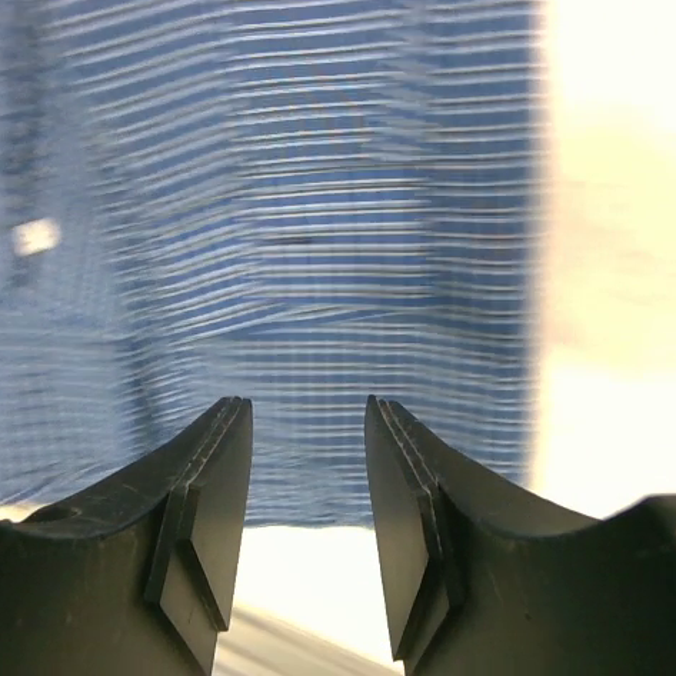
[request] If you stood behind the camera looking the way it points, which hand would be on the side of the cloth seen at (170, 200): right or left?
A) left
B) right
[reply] A) left
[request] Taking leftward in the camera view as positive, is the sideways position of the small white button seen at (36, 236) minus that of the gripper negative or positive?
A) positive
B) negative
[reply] A) positive
